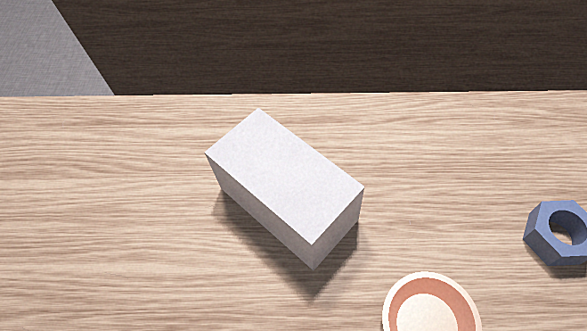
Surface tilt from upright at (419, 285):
29 deg
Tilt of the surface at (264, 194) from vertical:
90 deg
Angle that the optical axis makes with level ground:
60 deg
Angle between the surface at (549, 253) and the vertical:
0 deg
